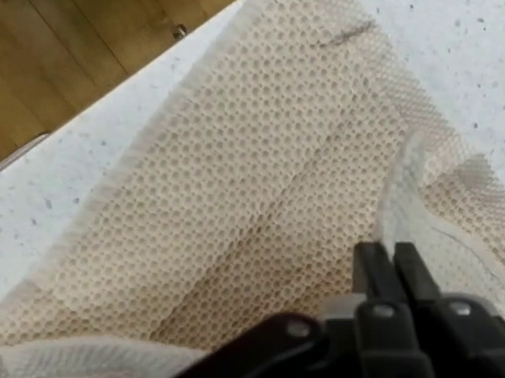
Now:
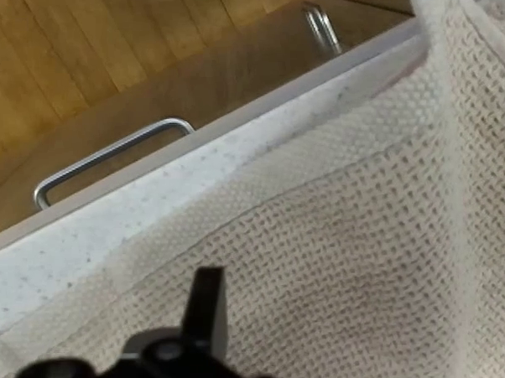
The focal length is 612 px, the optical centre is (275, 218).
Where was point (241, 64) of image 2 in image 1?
hidden
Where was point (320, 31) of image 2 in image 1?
hidden
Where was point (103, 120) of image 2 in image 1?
hidden
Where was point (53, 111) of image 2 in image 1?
out of view
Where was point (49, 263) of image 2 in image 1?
out of view
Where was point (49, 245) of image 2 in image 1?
out of view
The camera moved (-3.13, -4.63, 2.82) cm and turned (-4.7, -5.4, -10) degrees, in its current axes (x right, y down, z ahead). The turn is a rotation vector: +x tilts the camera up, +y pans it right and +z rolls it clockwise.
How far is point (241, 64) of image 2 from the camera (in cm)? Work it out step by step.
In image 1: hidden, so can't triangulate
Depth ≈ 63.2 cm
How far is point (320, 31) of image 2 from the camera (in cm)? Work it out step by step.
In image 1: hidden, so can't triangulate
Depth ≈ 50.5 cm
